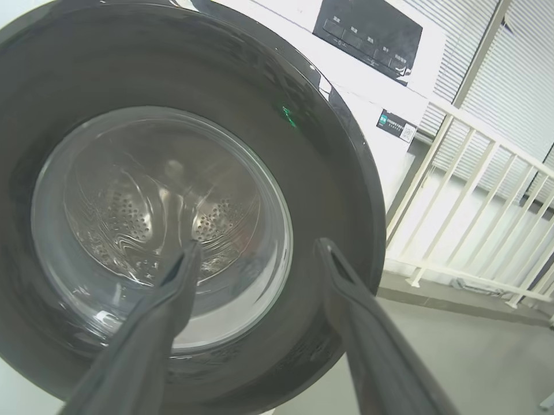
- depth offset point (295, 321) relative to point (109, 65) (inches): 3.7
- depth offset point (435, 272) relative to point (106, 155) (inches): 67.2
- depth offset point (488, 266) relative to point (82, 149) (inches): 71.8
- point (152, 132) z-depth (inches): 13.1
- direct distance point (488, 266)–point (82, 149) (inches): 103.1
